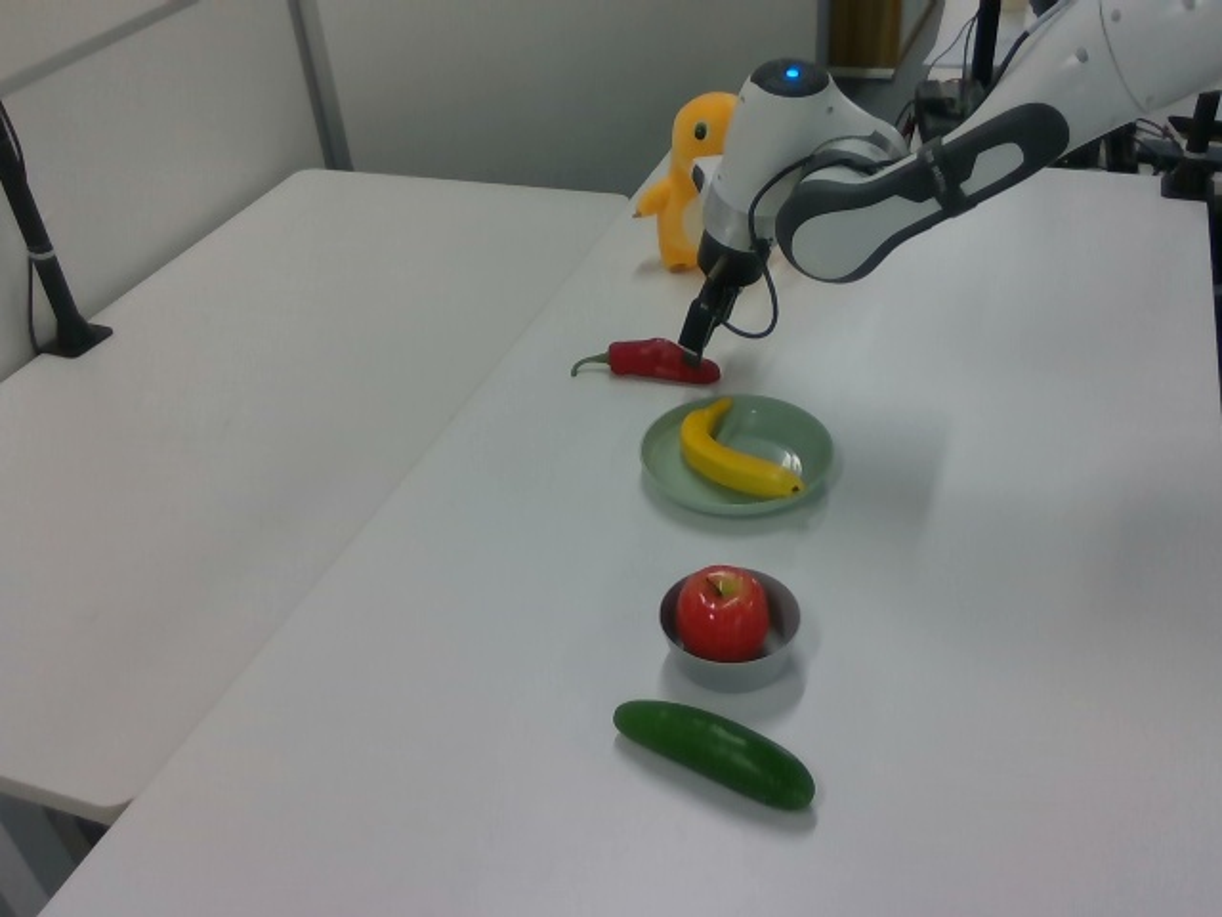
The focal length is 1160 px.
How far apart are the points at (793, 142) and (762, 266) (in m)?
0.17
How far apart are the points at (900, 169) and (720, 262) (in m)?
0.26
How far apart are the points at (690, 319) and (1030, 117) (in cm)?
41.3
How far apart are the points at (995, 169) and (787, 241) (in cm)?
19.0
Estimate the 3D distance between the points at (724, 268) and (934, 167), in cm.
28.6
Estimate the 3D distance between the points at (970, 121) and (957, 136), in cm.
1.6
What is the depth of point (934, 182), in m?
0.98
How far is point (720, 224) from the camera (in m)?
1.17
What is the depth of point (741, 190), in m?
1.13
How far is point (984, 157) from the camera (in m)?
0.96
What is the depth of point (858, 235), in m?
1.02
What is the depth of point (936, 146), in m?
0.98
